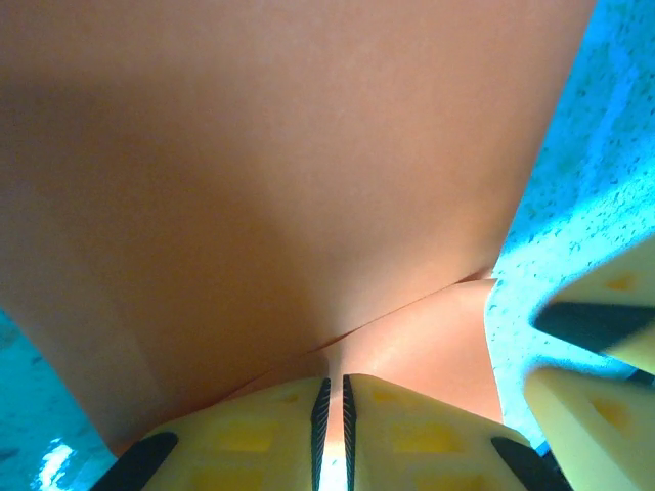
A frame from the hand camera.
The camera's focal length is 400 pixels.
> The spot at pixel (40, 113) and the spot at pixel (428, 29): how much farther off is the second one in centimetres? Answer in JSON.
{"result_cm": 2.0}
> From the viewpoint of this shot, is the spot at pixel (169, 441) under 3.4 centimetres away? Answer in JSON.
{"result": false}
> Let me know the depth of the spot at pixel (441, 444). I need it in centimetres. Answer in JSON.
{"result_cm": 6.1}
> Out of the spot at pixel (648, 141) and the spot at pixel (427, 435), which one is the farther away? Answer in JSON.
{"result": "spot at pixel (648, 141)"}
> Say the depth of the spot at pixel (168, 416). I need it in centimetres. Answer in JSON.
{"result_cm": 6.9}
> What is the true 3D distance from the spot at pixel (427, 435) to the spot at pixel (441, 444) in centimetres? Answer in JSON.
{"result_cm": 0.3}
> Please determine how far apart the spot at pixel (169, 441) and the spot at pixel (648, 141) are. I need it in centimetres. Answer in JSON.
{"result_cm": 16.0}
